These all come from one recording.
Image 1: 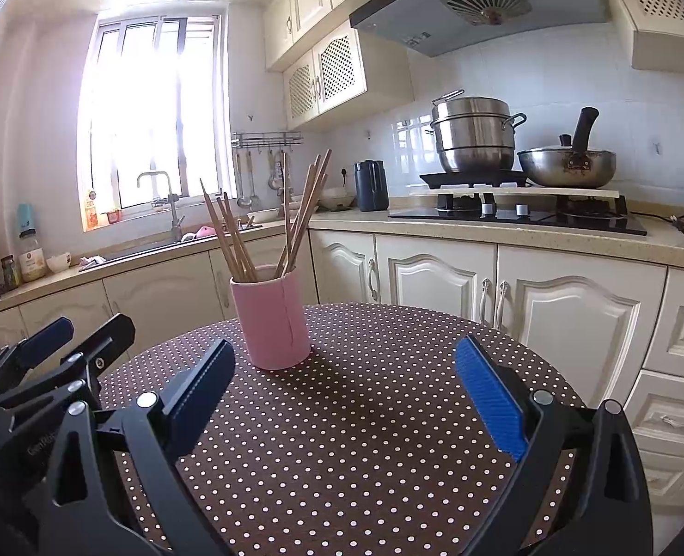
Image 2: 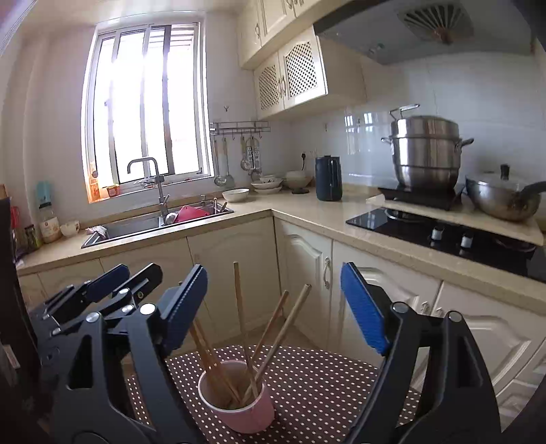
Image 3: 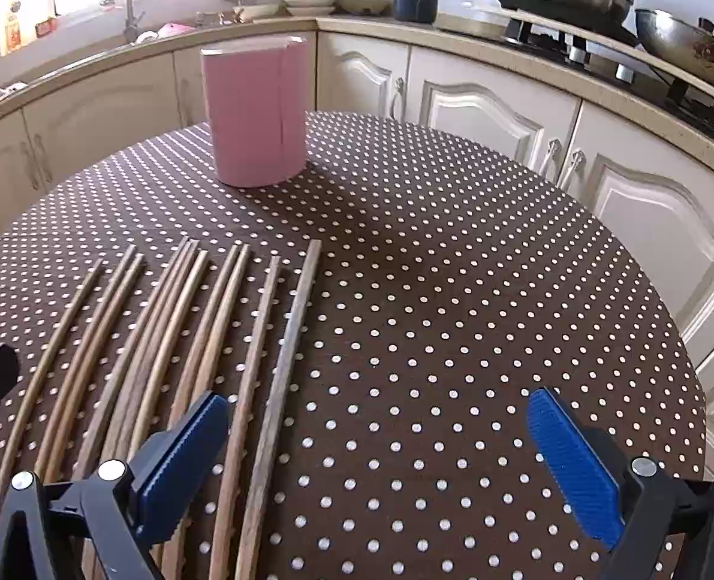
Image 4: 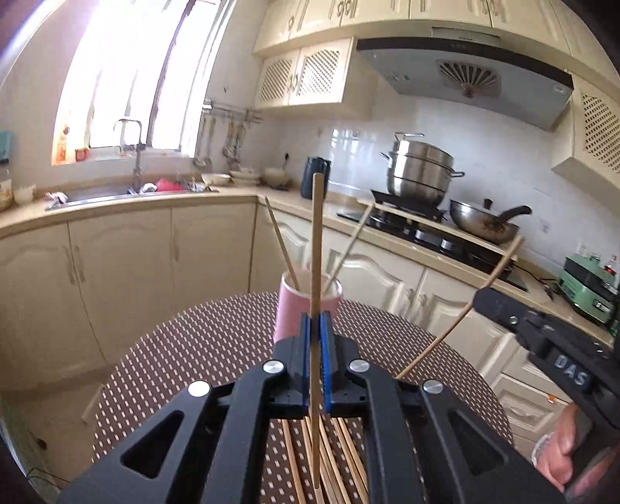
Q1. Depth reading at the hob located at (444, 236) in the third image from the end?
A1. 48.3 cm

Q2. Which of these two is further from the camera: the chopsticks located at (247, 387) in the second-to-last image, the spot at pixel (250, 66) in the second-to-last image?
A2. The spot at pixel (250, 66) in the second-to-last image

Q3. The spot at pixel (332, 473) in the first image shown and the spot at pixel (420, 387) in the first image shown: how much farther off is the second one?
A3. 8.5 cm

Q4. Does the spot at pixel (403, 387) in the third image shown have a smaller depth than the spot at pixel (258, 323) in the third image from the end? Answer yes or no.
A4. Yes

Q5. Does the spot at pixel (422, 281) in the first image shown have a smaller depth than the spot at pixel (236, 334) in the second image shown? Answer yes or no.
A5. Yes

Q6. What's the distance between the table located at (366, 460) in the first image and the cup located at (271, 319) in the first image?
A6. 18.3 cm

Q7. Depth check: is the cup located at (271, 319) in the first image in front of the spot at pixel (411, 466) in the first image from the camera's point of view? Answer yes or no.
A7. No

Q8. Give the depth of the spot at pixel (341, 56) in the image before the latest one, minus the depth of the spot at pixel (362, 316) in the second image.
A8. 80.7 cm

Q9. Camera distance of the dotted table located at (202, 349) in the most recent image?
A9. 29.9 cm

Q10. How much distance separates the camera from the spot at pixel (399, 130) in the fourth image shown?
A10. 116.9 cm

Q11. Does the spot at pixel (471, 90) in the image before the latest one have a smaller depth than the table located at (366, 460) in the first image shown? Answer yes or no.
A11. No

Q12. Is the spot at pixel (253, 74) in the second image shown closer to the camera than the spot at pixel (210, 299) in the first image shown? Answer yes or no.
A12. No

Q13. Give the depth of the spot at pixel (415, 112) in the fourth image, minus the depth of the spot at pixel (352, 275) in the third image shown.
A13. 86.4 cm

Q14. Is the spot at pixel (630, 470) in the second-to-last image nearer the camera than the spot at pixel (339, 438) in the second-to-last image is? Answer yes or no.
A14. Yes

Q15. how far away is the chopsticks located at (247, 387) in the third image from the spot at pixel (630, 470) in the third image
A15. 14.4 cm

